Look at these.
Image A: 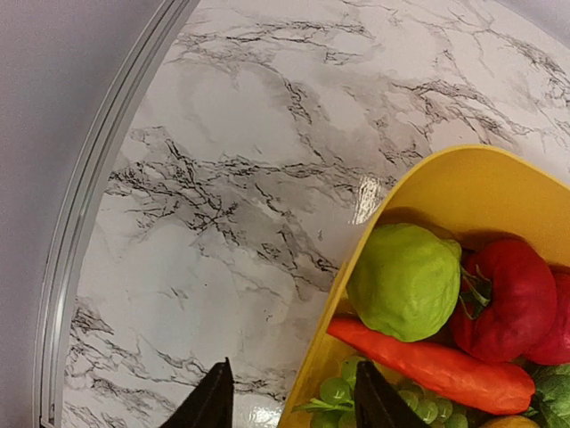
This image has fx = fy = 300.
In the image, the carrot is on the right.
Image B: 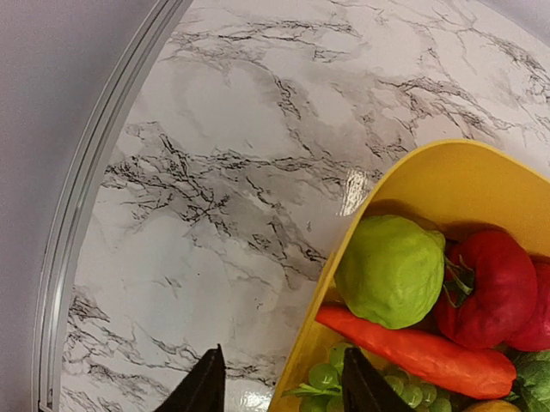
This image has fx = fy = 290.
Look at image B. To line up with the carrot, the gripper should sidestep right.
